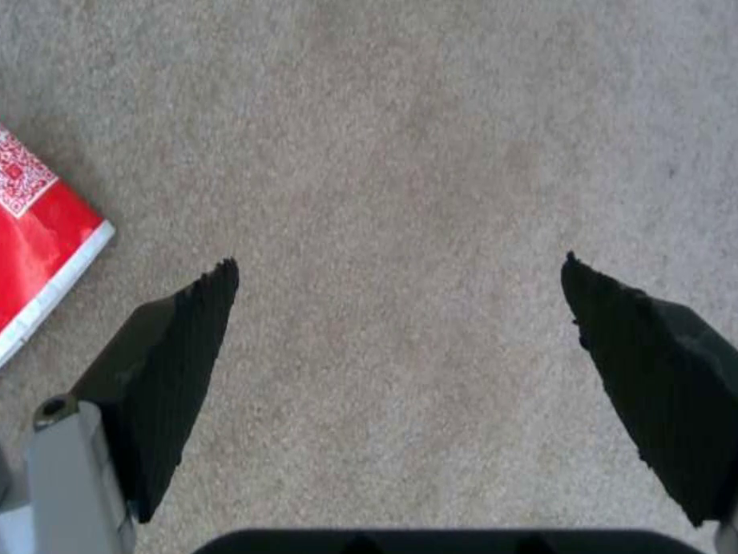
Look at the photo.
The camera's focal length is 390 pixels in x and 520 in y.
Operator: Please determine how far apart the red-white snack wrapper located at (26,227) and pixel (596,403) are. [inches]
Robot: ~14.9in.
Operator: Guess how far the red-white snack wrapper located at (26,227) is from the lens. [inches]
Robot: ~8.2in.
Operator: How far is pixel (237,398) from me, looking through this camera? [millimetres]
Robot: ~242mm.
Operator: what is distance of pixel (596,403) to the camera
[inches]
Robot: ~11.6in.
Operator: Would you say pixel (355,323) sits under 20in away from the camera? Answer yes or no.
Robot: Yes.
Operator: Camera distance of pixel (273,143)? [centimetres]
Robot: ~26.2cm.
